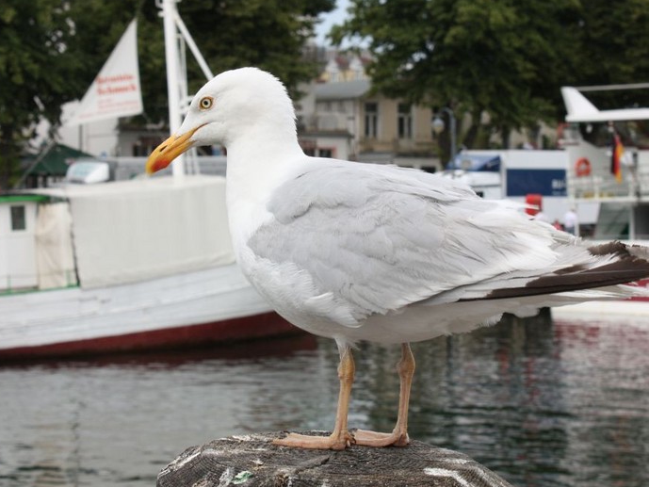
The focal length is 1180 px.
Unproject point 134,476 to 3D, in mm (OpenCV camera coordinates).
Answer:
(-2159, 2645, 13519)

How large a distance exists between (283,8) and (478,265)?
148 feet

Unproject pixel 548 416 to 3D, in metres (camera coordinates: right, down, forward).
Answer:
(3.09, 2.39, 16.10)

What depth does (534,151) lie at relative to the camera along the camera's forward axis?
41588mm

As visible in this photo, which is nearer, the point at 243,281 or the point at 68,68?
the point at 243,281

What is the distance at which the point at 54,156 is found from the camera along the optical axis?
44065 mm

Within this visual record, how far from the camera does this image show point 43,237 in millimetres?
23563

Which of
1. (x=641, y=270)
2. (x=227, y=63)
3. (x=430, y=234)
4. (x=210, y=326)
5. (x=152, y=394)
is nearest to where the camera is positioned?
(x=641, y=270)

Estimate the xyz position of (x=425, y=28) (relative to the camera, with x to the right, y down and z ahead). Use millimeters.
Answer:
(4205, -8968, 48846)

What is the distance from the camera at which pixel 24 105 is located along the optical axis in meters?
45.6

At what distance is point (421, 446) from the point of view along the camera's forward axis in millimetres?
3552

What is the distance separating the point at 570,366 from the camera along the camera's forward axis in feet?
66.9

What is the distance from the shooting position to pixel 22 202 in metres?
23.7

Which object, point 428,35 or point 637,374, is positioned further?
point 428,35

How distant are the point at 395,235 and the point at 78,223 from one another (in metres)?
20.7

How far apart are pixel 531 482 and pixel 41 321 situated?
42.3ft

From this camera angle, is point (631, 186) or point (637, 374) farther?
point (631, 186)

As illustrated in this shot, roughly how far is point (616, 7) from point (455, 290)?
50334 millimetres

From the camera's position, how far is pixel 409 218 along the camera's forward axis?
3.73 meters

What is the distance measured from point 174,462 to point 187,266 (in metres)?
20.9

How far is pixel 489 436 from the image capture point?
14.9 meters

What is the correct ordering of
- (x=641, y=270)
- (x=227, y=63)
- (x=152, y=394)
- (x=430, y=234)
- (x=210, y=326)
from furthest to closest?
1. (x=227, y=63)
2. (x=210, y=326)
3. (x=152, y=394)
4. (x=430, y=234)
5. (x=641, y=270)

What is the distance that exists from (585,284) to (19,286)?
71.3 ft
